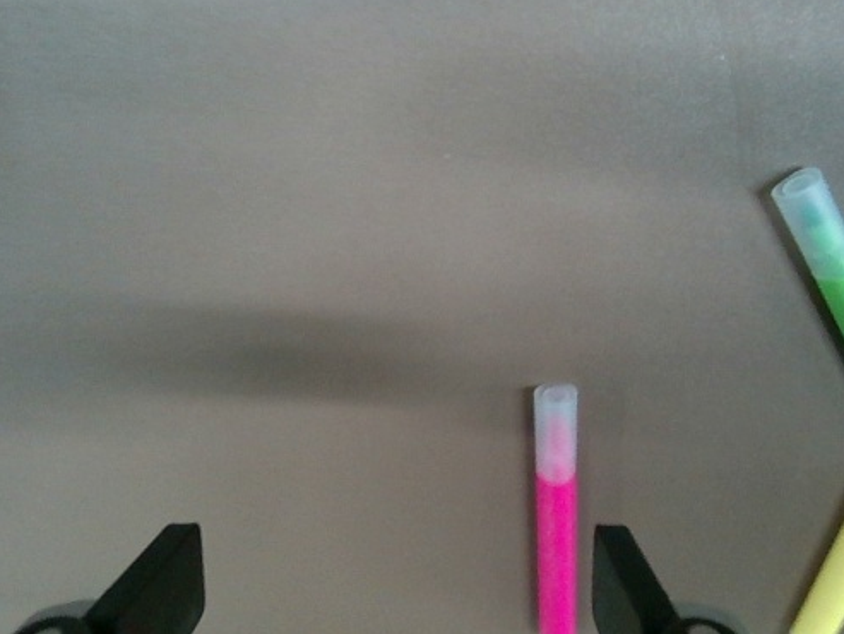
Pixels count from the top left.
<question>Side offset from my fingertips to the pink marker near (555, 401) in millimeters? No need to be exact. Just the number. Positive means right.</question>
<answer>+52</answer>
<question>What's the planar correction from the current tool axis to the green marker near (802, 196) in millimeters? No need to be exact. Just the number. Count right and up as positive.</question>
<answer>[+124, +96]</answer>
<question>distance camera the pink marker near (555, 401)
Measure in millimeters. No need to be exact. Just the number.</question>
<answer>241</answer>
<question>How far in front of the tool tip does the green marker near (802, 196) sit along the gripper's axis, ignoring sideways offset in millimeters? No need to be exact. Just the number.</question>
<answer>51</answer>
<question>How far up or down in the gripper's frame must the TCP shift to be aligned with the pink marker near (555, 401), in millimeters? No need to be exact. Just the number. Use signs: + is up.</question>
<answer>+24</answer>
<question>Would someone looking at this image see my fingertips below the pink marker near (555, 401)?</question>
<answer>yes</answer>
